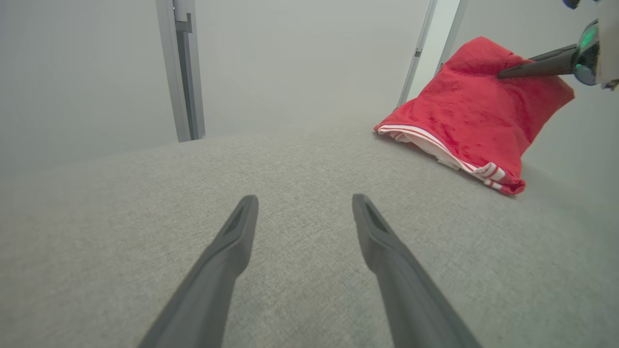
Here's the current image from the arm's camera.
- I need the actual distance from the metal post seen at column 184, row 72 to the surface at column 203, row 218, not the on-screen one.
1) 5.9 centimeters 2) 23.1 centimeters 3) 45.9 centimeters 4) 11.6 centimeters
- 3
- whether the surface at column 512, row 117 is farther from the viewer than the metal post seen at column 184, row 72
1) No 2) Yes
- 1
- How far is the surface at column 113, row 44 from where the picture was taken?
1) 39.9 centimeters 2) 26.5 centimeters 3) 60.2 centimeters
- 1
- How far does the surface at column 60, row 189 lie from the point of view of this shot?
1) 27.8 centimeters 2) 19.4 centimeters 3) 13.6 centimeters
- 2
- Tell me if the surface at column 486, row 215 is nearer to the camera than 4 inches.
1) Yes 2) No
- 2
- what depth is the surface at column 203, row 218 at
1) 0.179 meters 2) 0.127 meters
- 1
